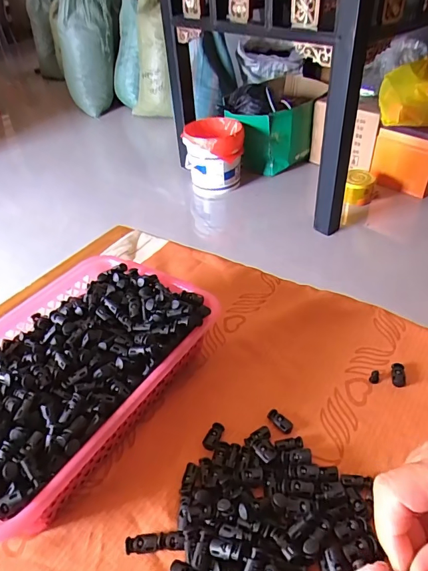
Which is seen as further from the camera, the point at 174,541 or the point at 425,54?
the point at 425,54

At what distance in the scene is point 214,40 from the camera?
1.651 metres

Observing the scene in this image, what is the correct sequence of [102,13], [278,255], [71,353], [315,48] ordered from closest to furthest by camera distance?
1. [71,353]
2. [315,48]
3. [278,255]
4. [102,13]

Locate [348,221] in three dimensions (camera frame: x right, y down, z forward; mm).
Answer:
(589, -278, 1778)

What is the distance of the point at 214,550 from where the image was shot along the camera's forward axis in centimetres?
32.2

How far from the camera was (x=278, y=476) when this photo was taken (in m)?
0.378

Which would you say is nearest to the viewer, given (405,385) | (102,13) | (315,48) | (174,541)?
(174,541)

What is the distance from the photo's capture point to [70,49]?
243.9 centimetres

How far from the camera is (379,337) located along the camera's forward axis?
508 mm

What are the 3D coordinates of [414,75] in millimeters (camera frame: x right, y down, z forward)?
(806, -844, 1635)

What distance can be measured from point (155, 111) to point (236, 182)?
3.245 feet

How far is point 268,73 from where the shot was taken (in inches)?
85.17

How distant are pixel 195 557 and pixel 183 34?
1725mm

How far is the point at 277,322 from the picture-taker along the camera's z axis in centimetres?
53.3

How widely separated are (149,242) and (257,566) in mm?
507

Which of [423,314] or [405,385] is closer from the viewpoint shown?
[405,385]

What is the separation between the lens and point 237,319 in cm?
55.5

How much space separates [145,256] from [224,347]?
10.20 inches

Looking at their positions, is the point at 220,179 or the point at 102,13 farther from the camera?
the point at 102,13

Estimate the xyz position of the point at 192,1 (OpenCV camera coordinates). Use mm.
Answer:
(-74, -972, 1393)

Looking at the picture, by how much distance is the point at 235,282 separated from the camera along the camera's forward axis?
607mm

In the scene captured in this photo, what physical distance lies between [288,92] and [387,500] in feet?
7.716

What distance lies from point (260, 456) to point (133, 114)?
2.669 m
